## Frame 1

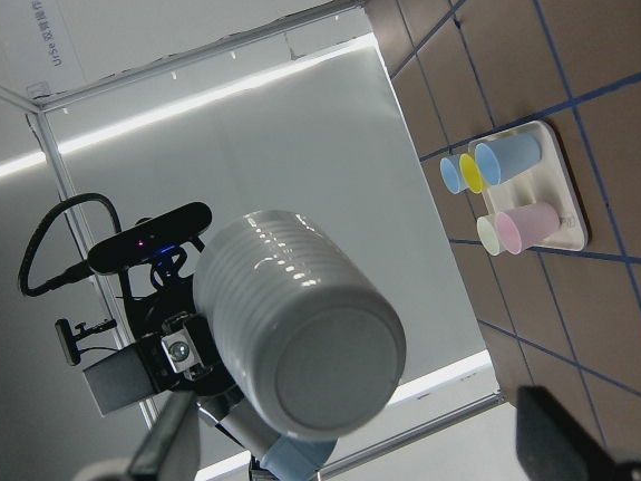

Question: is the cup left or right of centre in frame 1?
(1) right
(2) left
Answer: 1

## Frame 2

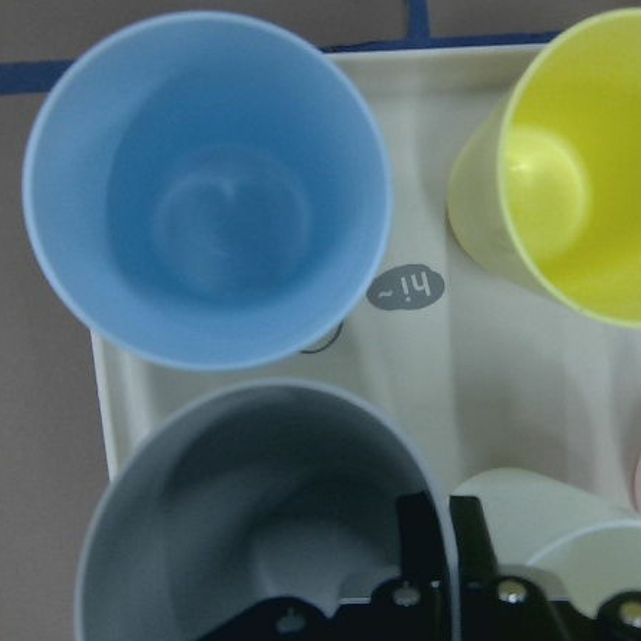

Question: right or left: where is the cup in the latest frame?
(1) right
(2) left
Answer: 2

